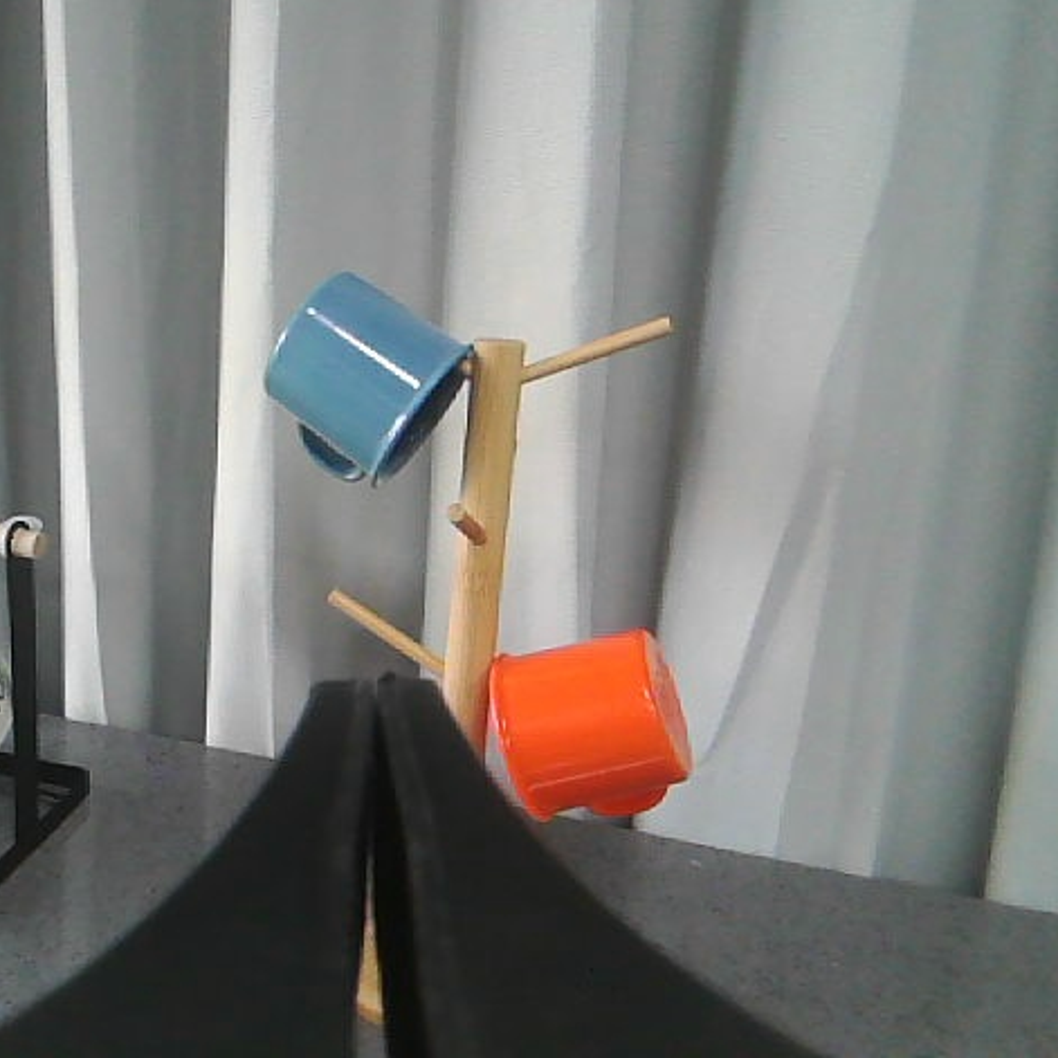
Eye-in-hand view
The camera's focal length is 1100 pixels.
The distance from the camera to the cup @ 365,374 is 461 millimeters.
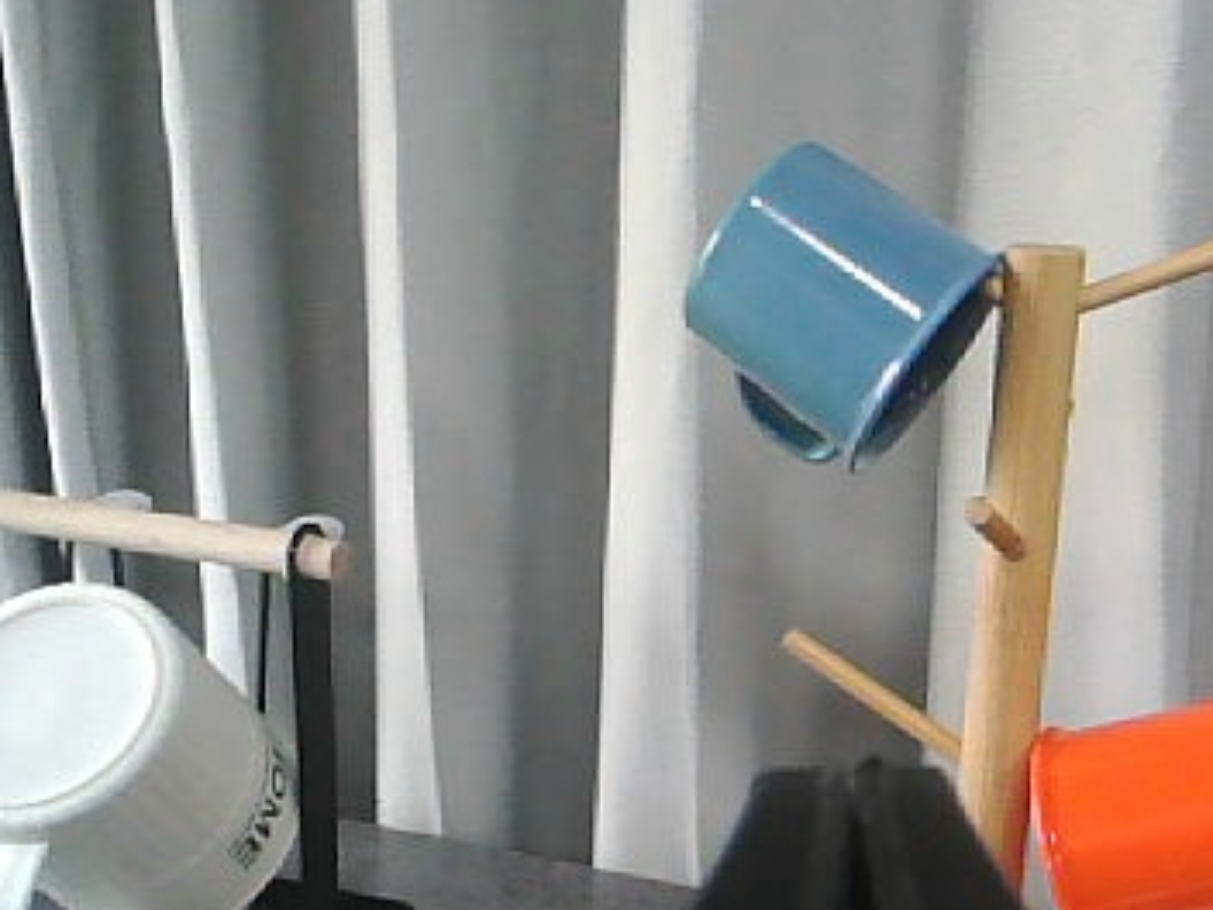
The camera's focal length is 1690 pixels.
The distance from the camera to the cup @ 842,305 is 460 millimeters.
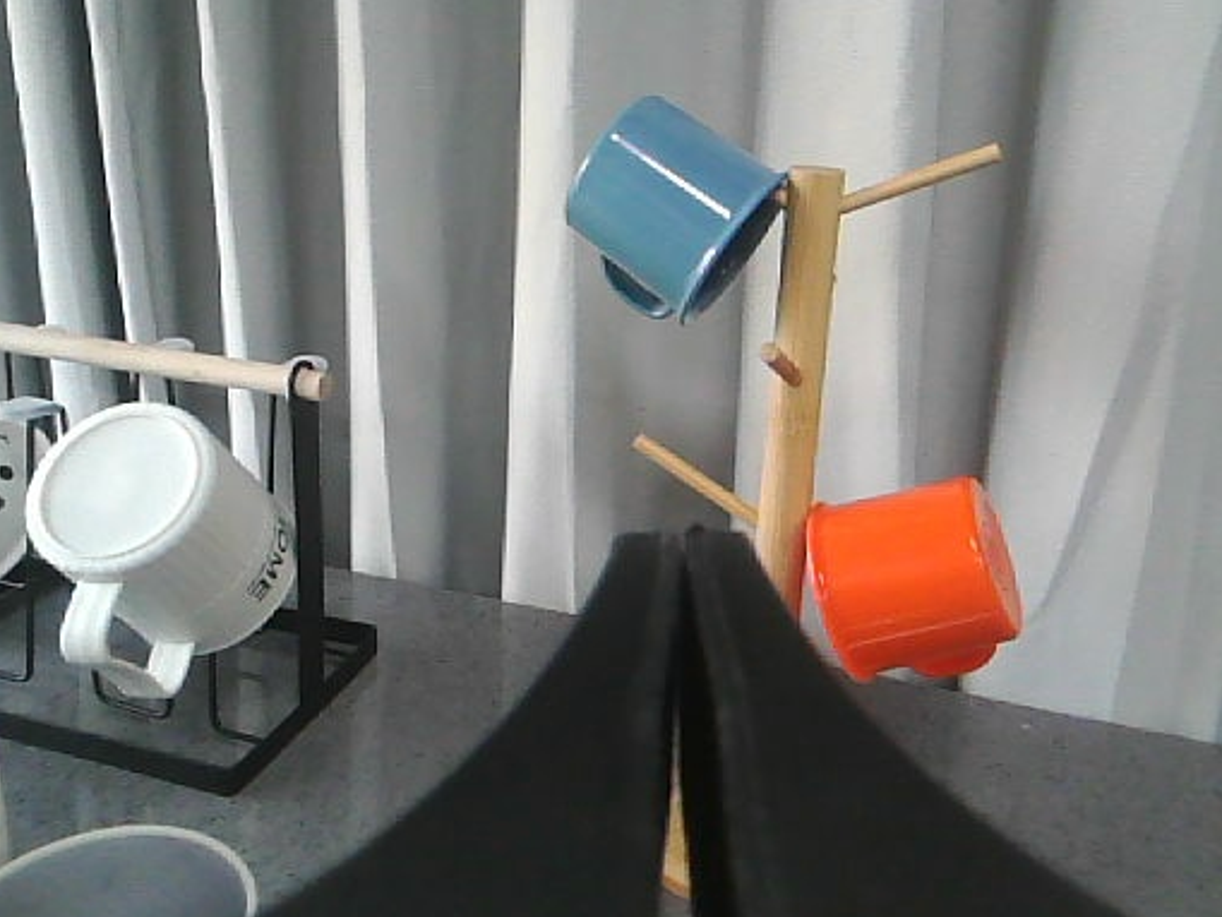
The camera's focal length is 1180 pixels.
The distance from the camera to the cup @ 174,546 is 473 millimeters.
